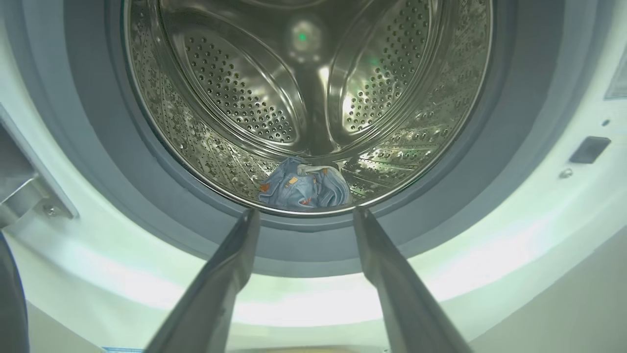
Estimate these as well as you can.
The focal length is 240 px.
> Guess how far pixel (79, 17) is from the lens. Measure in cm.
11.8cm
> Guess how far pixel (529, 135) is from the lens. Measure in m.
0.144m
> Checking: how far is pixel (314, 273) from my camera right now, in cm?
23.7cm
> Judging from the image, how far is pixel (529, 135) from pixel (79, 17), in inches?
10.3in
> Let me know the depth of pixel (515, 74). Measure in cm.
14.1cm
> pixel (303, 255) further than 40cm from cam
nope
